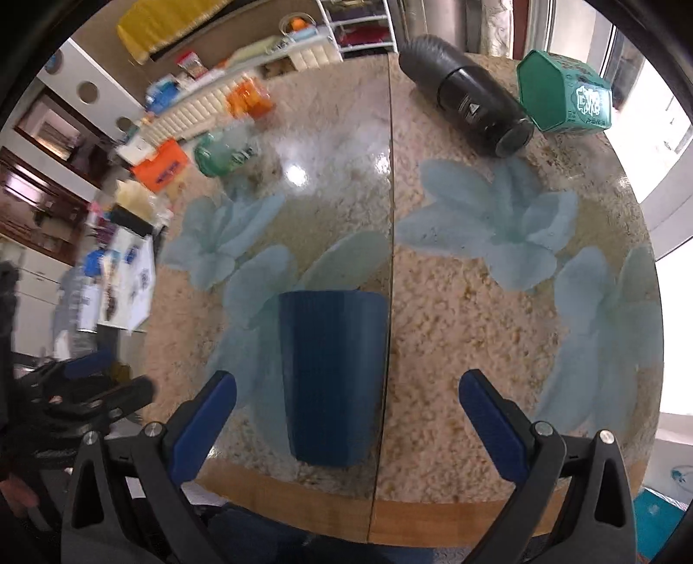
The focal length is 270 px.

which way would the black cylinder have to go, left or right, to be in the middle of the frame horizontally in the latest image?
left
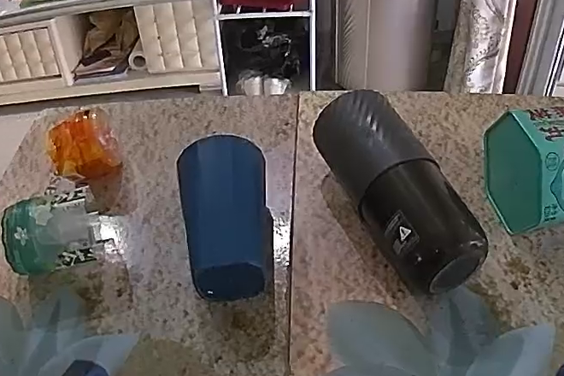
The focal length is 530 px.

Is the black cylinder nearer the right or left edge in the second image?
right
